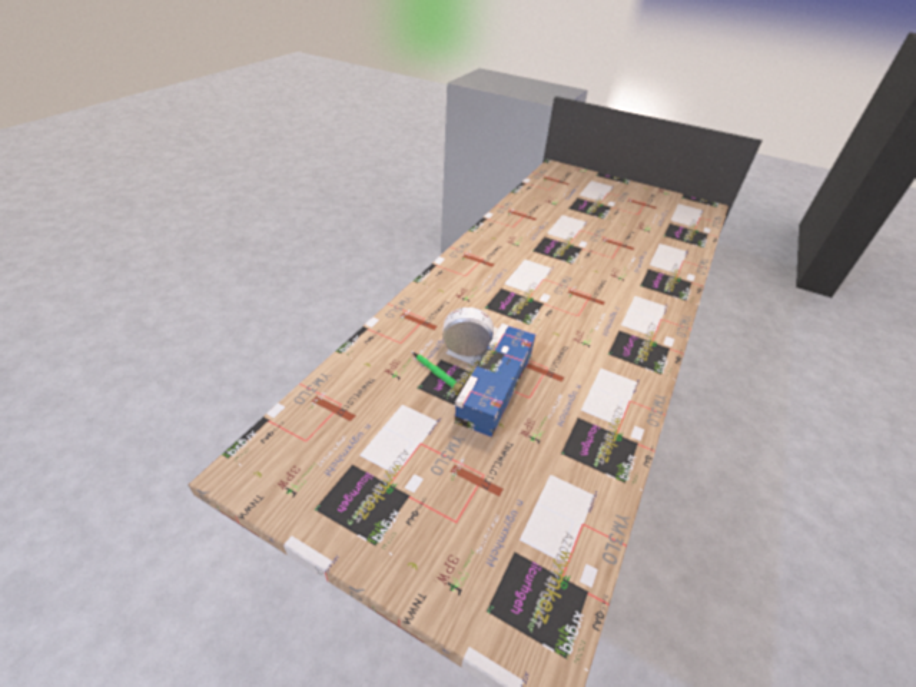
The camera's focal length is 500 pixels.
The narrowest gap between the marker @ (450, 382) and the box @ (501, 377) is 1.5 cm.
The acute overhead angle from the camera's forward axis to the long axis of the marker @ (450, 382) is 48 deg.
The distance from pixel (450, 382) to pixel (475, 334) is 9.1 cm.
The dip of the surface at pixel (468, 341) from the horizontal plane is 90 deg.
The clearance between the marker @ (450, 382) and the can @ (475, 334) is 3.9 cm.
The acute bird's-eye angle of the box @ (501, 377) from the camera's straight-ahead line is 21 deg.
